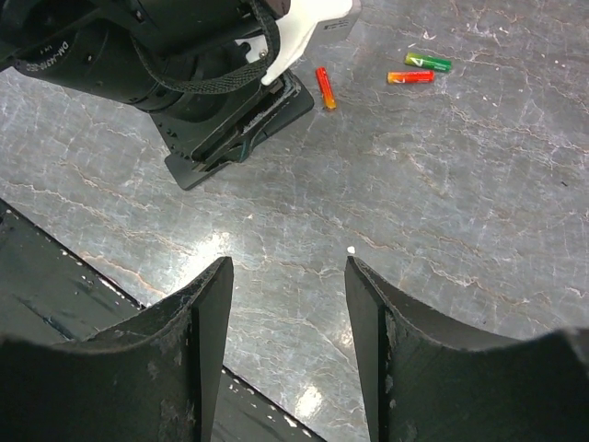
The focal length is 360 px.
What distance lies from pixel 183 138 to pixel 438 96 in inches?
9.54

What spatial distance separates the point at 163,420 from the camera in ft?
0.228

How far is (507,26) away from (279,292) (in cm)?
33.9

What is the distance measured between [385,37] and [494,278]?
252 mm

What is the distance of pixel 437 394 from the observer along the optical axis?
58 mm

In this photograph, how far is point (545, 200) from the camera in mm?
322

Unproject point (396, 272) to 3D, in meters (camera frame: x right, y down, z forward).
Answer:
(0.092, 0.045, 0.322)

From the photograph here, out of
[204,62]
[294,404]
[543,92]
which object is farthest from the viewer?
[543,92]

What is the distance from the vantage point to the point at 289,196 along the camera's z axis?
13.34 inches

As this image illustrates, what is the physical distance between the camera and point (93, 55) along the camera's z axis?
0.493 ft

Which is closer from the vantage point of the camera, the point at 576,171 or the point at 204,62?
the point at 204,62

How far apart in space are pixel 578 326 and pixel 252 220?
298 millimetres

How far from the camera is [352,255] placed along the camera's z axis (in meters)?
0.327

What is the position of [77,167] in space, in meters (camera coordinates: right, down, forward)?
(-0.216, -0.055, 0.358)

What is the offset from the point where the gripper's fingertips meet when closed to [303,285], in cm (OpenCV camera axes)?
(1.2, 4.0, 17.7)

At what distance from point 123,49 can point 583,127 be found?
38.5 centimetres

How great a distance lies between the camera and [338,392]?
1.019ft

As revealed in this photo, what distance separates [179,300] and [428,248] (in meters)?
0.272

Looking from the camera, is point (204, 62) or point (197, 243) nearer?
point (204, 62)

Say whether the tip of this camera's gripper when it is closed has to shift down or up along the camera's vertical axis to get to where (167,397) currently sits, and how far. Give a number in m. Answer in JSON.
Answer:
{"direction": "down", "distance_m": 0.017}

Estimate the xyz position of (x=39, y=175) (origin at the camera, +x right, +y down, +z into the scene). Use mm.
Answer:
(-256, -47, 360)

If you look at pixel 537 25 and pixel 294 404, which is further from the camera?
pixel 537 25

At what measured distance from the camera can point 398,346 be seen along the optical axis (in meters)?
0.077

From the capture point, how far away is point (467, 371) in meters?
0.048

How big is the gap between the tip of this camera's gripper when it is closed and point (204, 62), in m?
0.128

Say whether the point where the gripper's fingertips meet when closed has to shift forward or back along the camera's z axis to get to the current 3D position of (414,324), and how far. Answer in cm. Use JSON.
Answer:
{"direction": "back", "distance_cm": 6.8}

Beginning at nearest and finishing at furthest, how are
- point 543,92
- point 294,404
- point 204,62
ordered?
point 204,62 → point 294,404 → point 543,92
